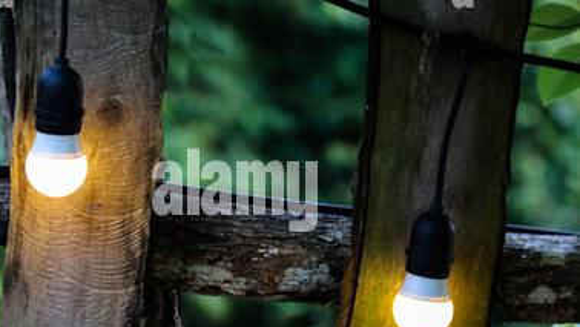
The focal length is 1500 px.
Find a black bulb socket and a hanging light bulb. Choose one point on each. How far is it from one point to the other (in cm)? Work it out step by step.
Black bulb socket: pixel (59, 100), depth: about 116.5 cm
Hanging light bulb: pixel (433, 246), depth: about 117.7 cm
Offset across the image: about 31.4 cm
Depth offset = 117.7 - 116.5 = 1.2 cm
Straight-line distance = sqrt(offset across the image^2 + depth offset^2) = sqrt(31.4^2 + 1.2^2) = 31.4 cm
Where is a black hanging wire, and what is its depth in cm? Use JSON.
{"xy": [450, 128], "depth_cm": 119.0}
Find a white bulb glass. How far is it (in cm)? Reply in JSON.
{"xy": [56, 165], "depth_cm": 117.3}
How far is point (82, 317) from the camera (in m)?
1.296
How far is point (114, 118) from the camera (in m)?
1.243
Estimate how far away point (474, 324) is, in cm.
127.9
